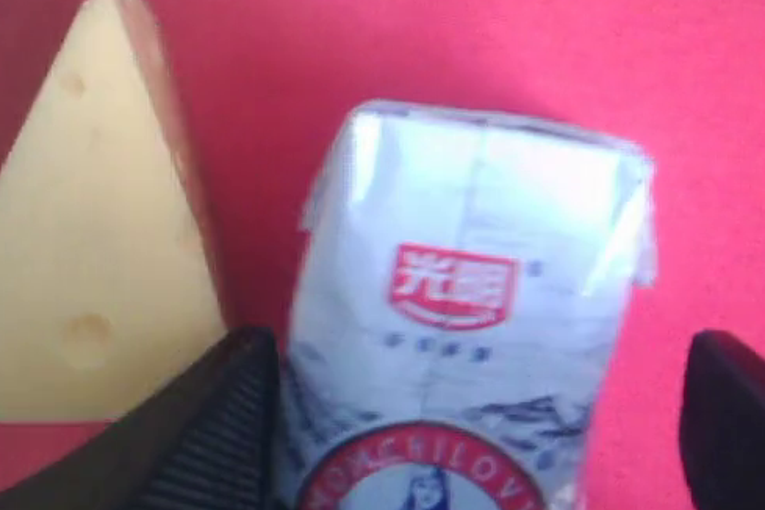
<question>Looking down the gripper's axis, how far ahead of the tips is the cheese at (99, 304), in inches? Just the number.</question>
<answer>0.3</answer>
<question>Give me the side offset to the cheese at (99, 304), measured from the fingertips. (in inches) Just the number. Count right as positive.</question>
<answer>-2.4</answer>
